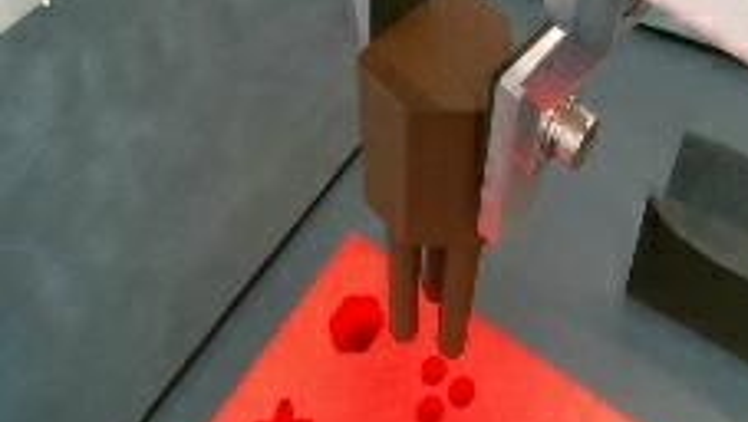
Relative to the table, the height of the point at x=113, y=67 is 5 in.
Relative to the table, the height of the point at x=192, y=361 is 0 in.
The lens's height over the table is 13 in.
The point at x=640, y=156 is 0 in above the table.
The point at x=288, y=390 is 2 in above the table.
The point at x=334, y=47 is 2 in above the table.
